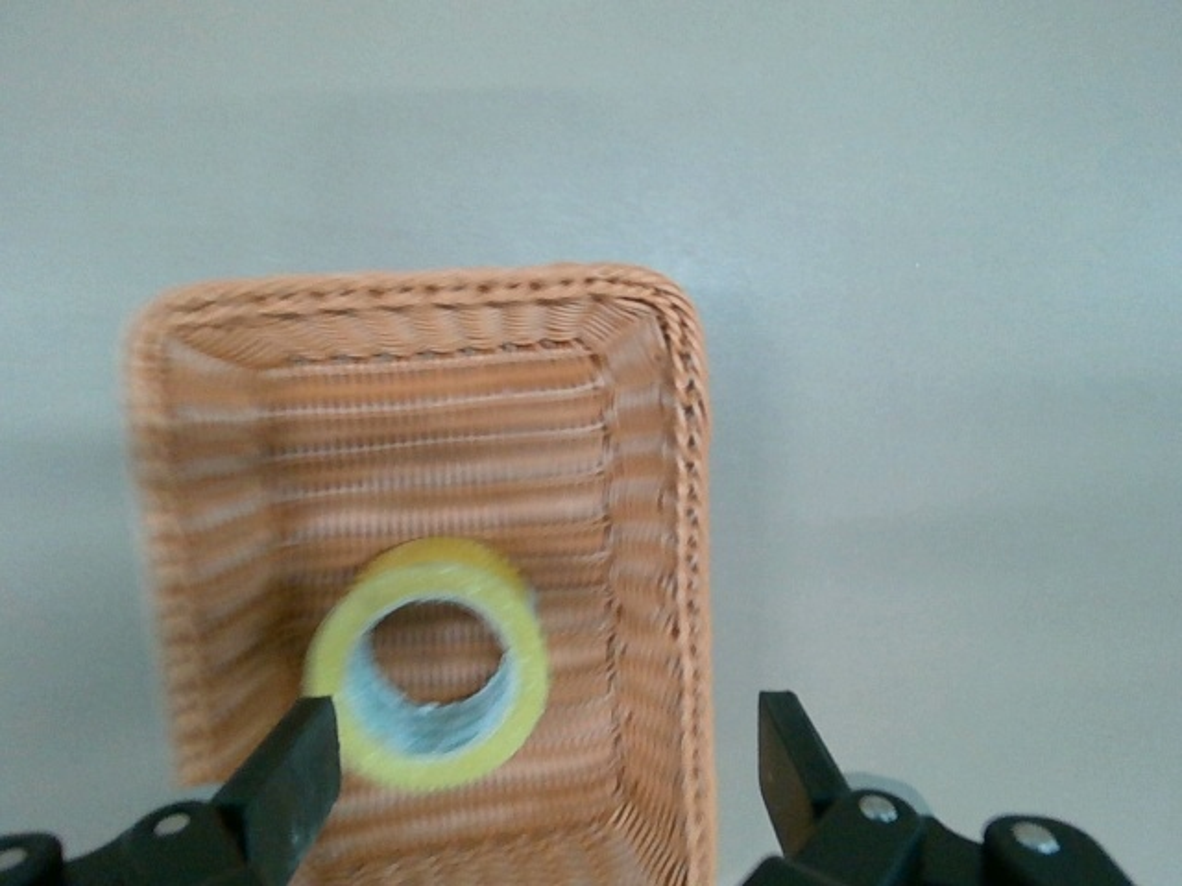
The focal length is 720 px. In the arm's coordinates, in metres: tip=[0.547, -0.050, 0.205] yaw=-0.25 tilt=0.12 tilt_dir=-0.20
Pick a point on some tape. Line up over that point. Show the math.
Tape: pixel (409, 746)
Where the gripper would land: (520, 515)
Error right in the image ≈ -0.057 m
Error up in the image ≈ -0.104 m
Image right, in the arm's axes = (cos(yaw), sin(yaw)) = (cos(-0.25), sin(-0.25)) = (0.969, -0.247)
Image up, in the arm's axes = (-sin(yaw), cos(yaw)) = (0.247, 0.969)
Move = error right · image right + error up · image up = -0.057 · (0.969, -0.247) + (-0.104) · (0.247, 0.969) = (-0.081, -0.087) m
Goal = tip + move = (0.547, -0.050) + (-0.081, -0.087) = (0.466, -0.137) m
Length of the move = √((-0.081)² + (-0.087)²) = 0.119 m
Lined up to begin with (within 0.02 m)? 0.119 ≥ 0.02, so no
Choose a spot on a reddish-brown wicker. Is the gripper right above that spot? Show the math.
Reddish-brown wicker: pixel (325, 419)
Where the gripper would land: (520, 515)
Error right in the image ≈ -0.095 m
Error up in the image ≈ 0.052 m
Image right, in the arm's axes = (cos(yaw), sin(yaw)) = (cos(-0.25), sin(-0.25)) = (0.969, -0.247)
Image up, in the arm's axes = (-sin(yaw), cos(yaw)) = (0.247, 0.969)
Move = error right · image right + error up · image up = -0.095 · (0.969, -0.247) + 0.052 · (0.247, 0.969) = (-0.079, 0.074) m
Goal = tip + move = (0.547, -0.050) + (-0.079, 0.074) = (0.468, 0.024) m
Length of the move = √((-0.079)² + 0.074²) = 0.108 m
Lined up (within 0.02 m)? 0.108 ≥ 0.02, so no
